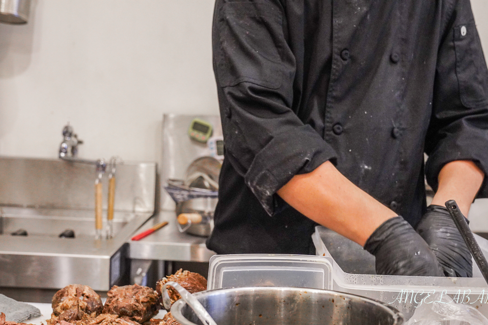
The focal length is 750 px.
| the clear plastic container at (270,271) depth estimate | 1071 mm |
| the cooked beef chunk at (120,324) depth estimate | 1167 mm |
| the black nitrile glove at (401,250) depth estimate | 1175 mm |
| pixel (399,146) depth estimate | 1465 mm |
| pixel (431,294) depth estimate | 1040 mm |
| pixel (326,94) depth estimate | 1437 mm |
